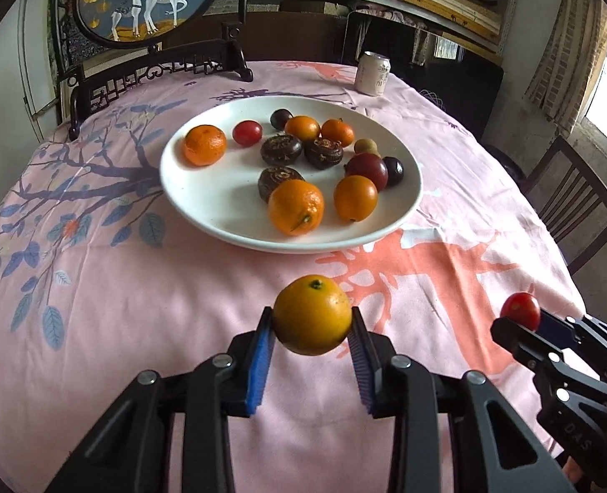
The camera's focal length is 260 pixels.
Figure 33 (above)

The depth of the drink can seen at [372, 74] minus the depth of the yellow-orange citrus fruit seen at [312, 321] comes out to 31 cm.
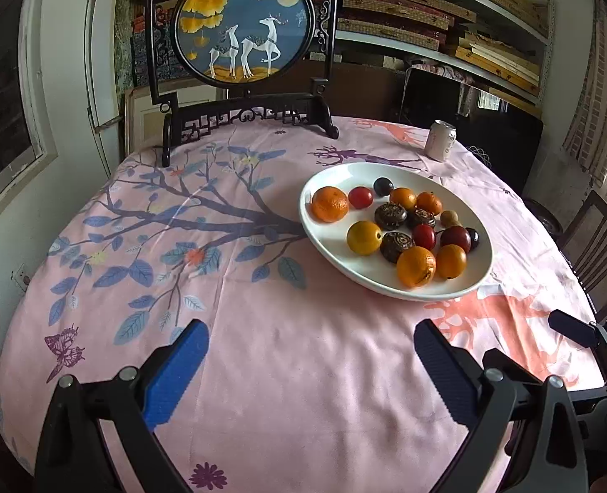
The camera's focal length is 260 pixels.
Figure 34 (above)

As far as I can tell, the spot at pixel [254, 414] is 16 cm from the camera.
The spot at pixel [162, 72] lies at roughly 106 cm from the camera.
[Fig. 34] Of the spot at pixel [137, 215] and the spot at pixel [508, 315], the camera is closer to the spot at pixel [508, 315].
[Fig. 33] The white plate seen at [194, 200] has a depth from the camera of 20 cm.
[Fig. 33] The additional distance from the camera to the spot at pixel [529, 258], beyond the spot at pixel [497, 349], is 6 cm.
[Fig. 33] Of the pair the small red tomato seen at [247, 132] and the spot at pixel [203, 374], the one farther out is the small red tomato seen at [247, 132].
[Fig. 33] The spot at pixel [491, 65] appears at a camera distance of 85 cm.
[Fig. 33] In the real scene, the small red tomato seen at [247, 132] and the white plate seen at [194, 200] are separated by 10 cm, point to point.
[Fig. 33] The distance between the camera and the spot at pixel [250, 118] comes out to 29 cm.
